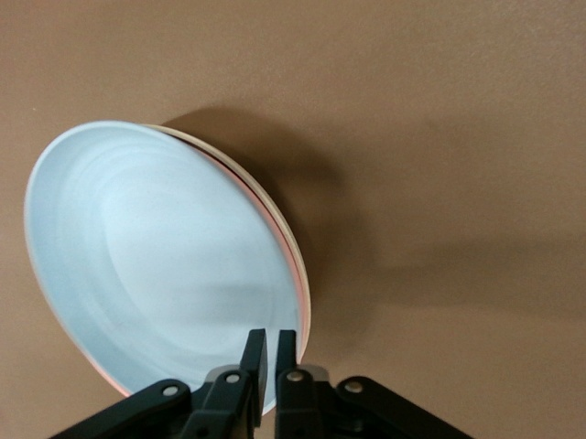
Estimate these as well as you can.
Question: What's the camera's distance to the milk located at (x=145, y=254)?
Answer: I can't find the milk in this picture.

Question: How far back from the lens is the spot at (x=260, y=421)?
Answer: It's roughly 13.3 cm from the lens.

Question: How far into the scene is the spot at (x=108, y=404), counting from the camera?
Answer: I'd say 33.5 cm.

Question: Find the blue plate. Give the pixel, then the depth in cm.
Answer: (x=146, y=266), 22.1 cm

